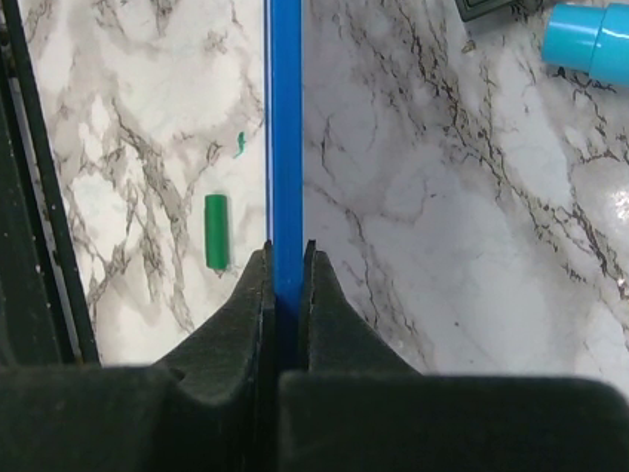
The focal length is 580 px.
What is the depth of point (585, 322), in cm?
26.3
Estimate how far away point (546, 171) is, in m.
0.265
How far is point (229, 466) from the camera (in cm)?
5.5
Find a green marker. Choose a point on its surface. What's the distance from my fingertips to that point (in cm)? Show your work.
Where the fingertips would meet: at (296, 265), depth ≈ 14.9 cm
Green marker: at (215, 204), depth ≈ 33.0 cm
Forward = object depth − fingertip depth = 33.0 − 14.9 = 18.1 cm
Right of the fingertips ≈ -5.3 cm
Down from the fingertips ≈ -1.1 cm
Straight-line distance = √(forward² + right² + down²) = √(18.1² + (-5.3)² + (-1.1)²) = 18.9 cm
